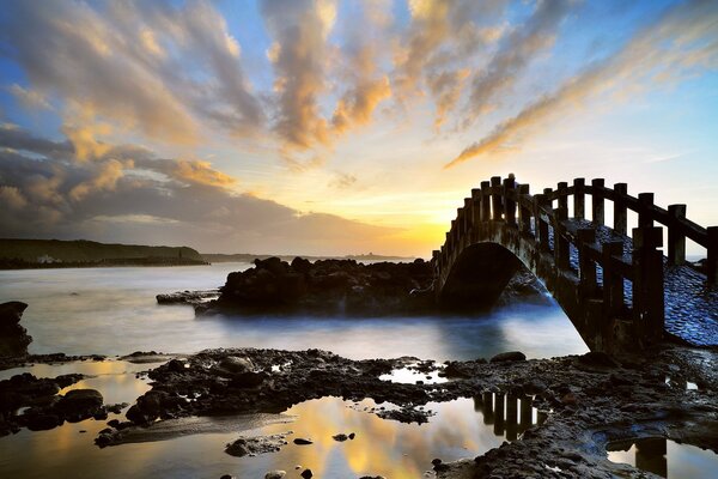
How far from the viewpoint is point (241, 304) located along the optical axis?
2053 cm

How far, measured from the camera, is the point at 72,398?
578 centimetres

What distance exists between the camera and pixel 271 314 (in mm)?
19266

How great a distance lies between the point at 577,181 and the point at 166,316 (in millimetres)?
16844

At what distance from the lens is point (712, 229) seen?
8.09 m

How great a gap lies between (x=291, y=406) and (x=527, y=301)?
1801cm

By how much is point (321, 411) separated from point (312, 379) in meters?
1.17

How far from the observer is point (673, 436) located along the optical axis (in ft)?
14.6

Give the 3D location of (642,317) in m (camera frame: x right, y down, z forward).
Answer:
(4.36, 1.21, 7.14)

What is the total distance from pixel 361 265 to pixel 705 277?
57.0 ft

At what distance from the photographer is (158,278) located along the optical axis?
2461 inches

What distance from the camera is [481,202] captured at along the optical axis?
48.4ft

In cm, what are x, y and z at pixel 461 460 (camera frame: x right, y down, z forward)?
(91, 197, 414)

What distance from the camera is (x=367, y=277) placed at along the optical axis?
22.2m

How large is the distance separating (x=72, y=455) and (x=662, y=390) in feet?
21.3

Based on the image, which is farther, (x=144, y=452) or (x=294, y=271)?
(x=294, y=271)

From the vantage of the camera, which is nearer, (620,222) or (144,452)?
(144,452)

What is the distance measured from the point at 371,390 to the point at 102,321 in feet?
55.6

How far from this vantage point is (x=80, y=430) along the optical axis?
514 cm

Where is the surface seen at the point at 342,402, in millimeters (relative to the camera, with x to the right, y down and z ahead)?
(-211, 2138, 6066)

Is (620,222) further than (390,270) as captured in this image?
No

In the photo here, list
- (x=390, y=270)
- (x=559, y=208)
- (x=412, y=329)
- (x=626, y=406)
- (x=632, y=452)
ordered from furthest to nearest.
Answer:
(x=390, y=270) > (x=412, y=329) > (x=559, y=208) > (x=626, y=406) > (x=632, y=452)

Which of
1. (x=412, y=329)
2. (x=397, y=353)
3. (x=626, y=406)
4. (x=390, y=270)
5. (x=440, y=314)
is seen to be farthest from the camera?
(x=390, y=270)
